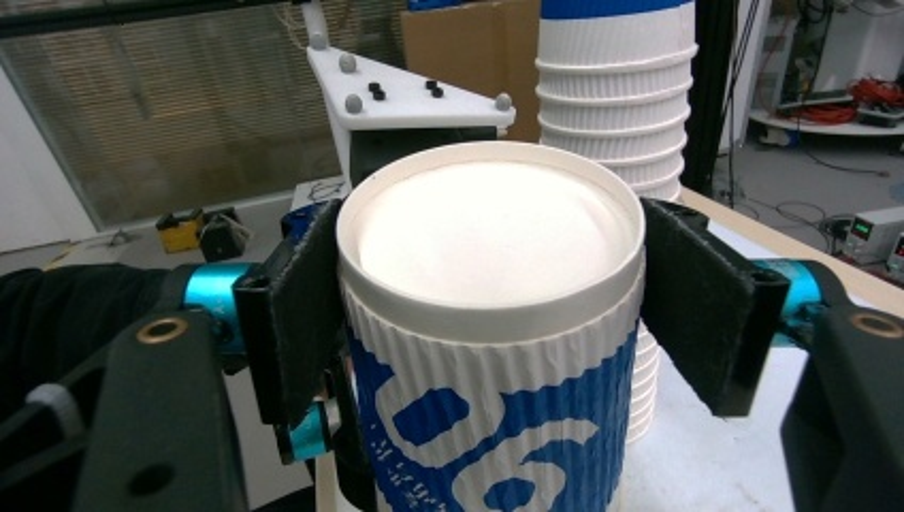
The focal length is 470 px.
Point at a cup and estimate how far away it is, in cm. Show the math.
Location: (491, 229)
Edge pixels: (350, 326), (636, 326)
Size in pixels = 636 − 350 = 286 px
Real size ≈ 5.2 cm
Distance = focal length × real size ÷ size in pixels = 470 × 5.2 ÷ 286 = 8.5 cm
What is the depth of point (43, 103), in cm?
207.6
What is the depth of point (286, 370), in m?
0.076
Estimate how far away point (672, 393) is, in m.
0.374
